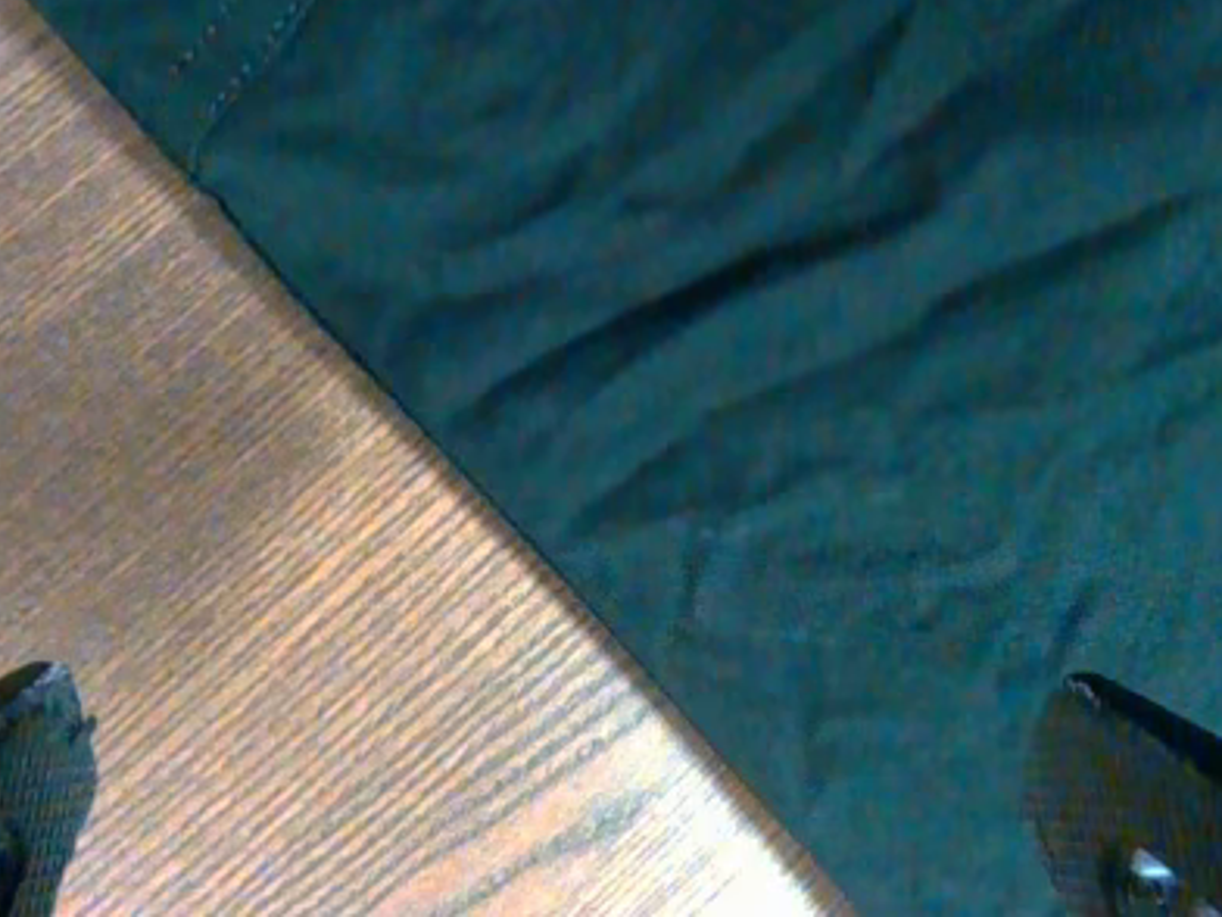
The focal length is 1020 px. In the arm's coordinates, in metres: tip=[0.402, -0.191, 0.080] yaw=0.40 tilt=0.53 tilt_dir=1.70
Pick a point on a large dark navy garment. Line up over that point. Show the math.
Large dark navy garment: at (896, 173)
Where the gripper would land: (482, 583)
Offset right in the picture: about 0.084 m
Offset up in the picture: about 0.080 m
Picture right, in the arm's axes = (cos(yaw), sin(yaw)) = (cos(0.40), sin(0.40)) = (0.921, 0.389)
Picture up, in the arm's axes = (-sin(yaw), cos(yaw)) = (-0.389, 0.921)
Move = offset right * picture right + offset up * picture up = 0.084 * (0.921, 0.389) + 0.080 * (-0.389, 0.921) = (0.046, 0.106) m
Goal = tip + move = (0.402, -0.191) + (0.046, 0.106) = (0.448, -0.085) m
Length of the move = sqrt(0.046^2 + 0.106^2) = 0.116 m
Already lined up (within 0.02 m)? 0.116 >= 0.02, so no
